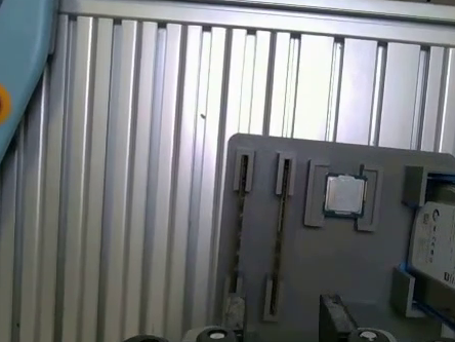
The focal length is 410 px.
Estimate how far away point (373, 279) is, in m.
0.37
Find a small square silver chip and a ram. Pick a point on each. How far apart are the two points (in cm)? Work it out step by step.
Small square silver chip: at (343, 196), depth: about 34.9 cm
Ram: at (280, 241), depth: about 35.8 cm
Offset across the image: about 6.7 cm
Depth offset = 35.8 - 34.9 = 0.9 cm
Total distance = sqrt(offset across the image^2 + depth offset^2) = sqrt(6.7^2 + 0.9^2) = 6.8 cm
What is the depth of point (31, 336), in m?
0.38
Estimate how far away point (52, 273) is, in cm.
37.1
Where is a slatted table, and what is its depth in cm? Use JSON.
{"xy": [130, 149], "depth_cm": 36.4}
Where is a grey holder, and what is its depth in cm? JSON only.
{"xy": [335, 273], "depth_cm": 36.5}
